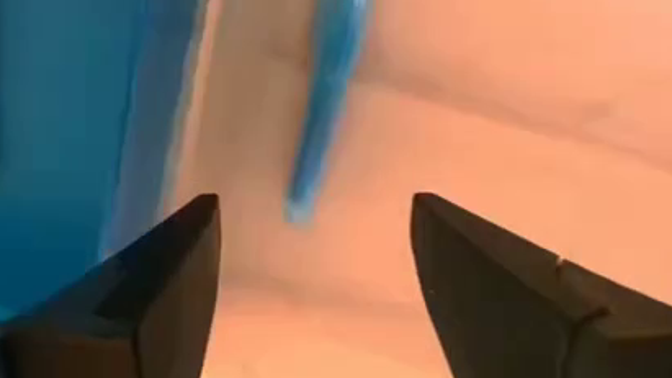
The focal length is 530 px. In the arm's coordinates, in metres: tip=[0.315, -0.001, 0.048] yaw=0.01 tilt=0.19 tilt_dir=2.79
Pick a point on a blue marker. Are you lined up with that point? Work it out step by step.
Blue marker: pixel (326, 76)
Where the gripper would land: (340, 137)
Error right in the image ≈ -0.004 m
Error up in the image ≈ 0.020 m
Image right, in the arm's axes = (cos(yaw), sin(yaw)) = (cos(0.01), sin(0.01)) = (1.000, 0.010)
Image up, in the arm's axes = (-sin(yaw), cos(yaw)) = (-0.010, 1.000)
Move = error right × image right + error up × image up = -0.004 × (1.000, 0.010) + 0.020 × (-0.010, 1.000) = (-0.004, 0.020) m
Goal = tip + move = (0.315, -0.001) + (-0.004, 0.020) = (0.311, 0.019) m
Distance to move = √((-0.004)² + 0.020²) = 0.02040 m
Lined up (within 0.02 m)? 0.02040 ≥ 0.02, so no
